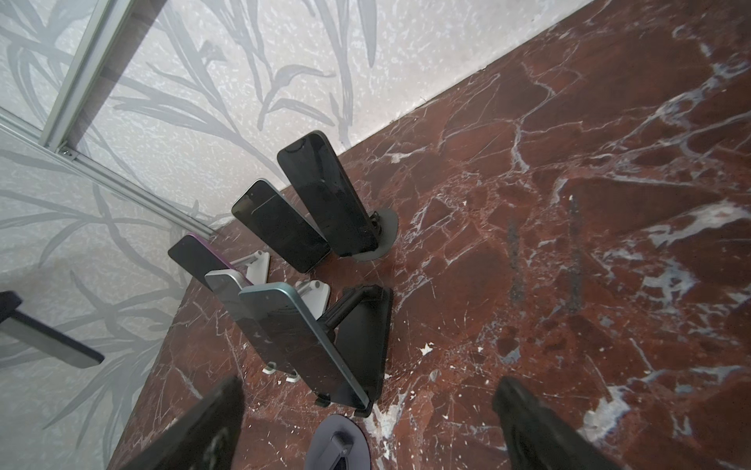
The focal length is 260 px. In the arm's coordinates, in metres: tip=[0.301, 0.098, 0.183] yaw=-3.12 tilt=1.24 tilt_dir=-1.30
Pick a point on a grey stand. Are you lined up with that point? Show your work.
Grey stand: at (337, 443)
Going straight down, the gripper lands at: (497, 431)
Offset right in the image ~ -0.146 m
Offset up in the image ~ 0.000 m
Image right, in the arm's axes = (cos(yaw), sin(yaw)) = (cos(-3.12), sin(-3.12)) = (-1.000, -0.022)
Image up, in the arm's axes = (-sin(yaw), cos(yaw)) = (0.022, -1.000)
Move = offset right * image right + offset up * image up = -0.146 * (-1.000, -0.022) + 0.000 * (0.022, -1.000) = (0.146, 0.003) m
Goal = tip + move = (0.301, 0.098) + (0.146, 0.003) = (0.447, 0.101) m
Distance to move = sqrt(0.146**2 + 0.003**2) = 0.146 m
Lined up (within 0.02 m)? 0.146 >= 0.02, so no
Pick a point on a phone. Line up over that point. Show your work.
Phone: at (262, 209)
Going straight down, the gripper lands at: (497, 431)
Offset right in the image ~ -0.217 m
Offset up in the image ~ 0.256 m
Image right, in the arm's axes = (cos(yaw), sin(yaw)) = (cos(-3.12), sin(-3.12)) = (-1.000, -0.022)
Image up, in the arm's axes = (-sin(yaw), cos(yaw)) = (0.022, -1.000)
Move = offset right * image right + offset up * image up = -0.217 * (-1.000, -0.022) + 0.256 * (0.022, -1.000) = (0.223, -0.251) m
Goal = tip + move = (0.301, 0.098) + (0.223, -0.251) = (0.524, -0.153) m
Distance to move = sqrt(0.223**2 + (-0.251)**2) = 0.336 m
Lined up before the move (within 0.02 m)? 0.336 >= 0.02, so no
